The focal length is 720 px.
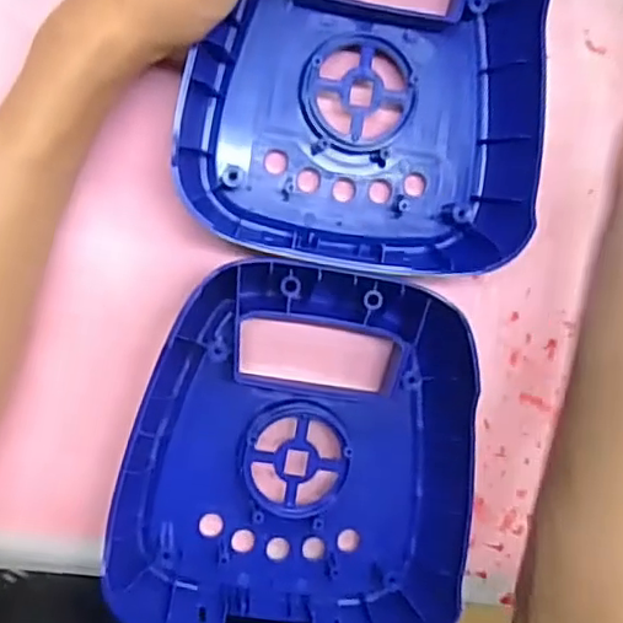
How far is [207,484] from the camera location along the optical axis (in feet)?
1.17

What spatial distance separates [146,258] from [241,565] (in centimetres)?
16.0

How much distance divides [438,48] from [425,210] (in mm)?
80

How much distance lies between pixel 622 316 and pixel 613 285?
0.041 ft

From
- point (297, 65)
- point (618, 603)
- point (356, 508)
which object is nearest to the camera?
point (618, 603)

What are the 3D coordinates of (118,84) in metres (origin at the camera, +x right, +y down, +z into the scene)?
(-0.080, -0.095, 0.293)

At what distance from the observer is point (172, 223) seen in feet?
1.13

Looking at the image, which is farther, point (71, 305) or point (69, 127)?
point (71, 305)

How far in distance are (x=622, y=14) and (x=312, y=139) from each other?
180 mm

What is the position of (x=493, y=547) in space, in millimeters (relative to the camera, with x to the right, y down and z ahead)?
(96, 125, 397)

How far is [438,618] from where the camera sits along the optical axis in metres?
0.35

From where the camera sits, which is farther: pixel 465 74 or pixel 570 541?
pixel 465 74

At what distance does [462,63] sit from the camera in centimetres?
36.0

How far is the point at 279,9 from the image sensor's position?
1.114 feet

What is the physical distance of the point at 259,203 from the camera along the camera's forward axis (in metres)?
0.35

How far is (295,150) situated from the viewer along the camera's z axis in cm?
34.6

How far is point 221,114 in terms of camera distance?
341 millimetres

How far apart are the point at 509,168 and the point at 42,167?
216 mm

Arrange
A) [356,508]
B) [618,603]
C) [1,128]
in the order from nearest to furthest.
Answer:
[1,128] → [618,603] → [356,508]

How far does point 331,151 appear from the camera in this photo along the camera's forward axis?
13.99 inches

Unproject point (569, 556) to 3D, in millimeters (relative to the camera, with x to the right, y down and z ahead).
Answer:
(109, 103, 319)

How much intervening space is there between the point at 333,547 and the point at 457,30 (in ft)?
0.87

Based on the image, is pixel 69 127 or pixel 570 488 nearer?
pixel 69 127
